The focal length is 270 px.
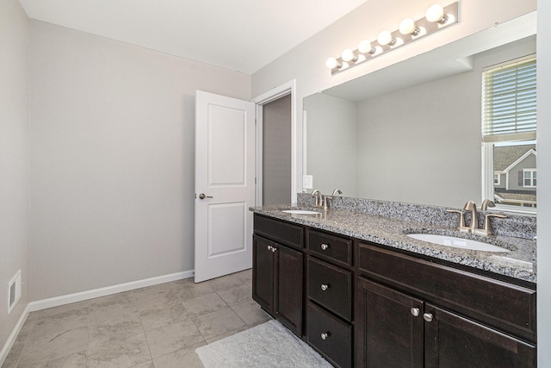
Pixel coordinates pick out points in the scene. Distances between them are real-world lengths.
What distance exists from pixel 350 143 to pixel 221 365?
1.70 metres

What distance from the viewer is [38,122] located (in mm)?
2197

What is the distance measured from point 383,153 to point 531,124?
2.47 feet

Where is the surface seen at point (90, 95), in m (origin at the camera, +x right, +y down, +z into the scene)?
(-1.67, -0.80, 2.42)

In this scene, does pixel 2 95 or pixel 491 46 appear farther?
pixel 2 95

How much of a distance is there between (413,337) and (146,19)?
9.02 feet

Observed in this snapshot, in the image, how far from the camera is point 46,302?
88.9 inches

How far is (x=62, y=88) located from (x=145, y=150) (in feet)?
2.67

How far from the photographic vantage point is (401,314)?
44.3 inches

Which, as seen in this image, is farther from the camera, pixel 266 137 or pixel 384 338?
pixel 266 137

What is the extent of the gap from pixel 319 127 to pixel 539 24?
1.67 m

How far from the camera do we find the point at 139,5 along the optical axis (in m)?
1.99

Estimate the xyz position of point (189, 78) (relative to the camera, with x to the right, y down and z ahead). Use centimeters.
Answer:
(-94, -115, 293)

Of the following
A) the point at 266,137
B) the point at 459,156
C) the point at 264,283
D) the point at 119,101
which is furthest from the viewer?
the point at 266,137

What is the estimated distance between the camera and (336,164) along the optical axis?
2.18 metres

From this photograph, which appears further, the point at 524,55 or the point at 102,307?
the point at 102,307

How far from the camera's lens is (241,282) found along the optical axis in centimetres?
283

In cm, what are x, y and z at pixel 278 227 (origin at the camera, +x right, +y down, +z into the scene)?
(2, 31, 189)

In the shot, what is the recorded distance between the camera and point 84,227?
2410 millimetres

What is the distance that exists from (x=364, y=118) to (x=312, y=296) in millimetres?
1259

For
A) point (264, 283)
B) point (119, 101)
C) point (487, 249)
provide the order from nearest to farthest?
1. point (487, 249)
2. point (264, 283)
3. point (119, 101)

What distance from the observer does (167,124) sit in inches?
110

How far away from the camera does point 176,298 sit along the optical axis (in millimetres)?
2443
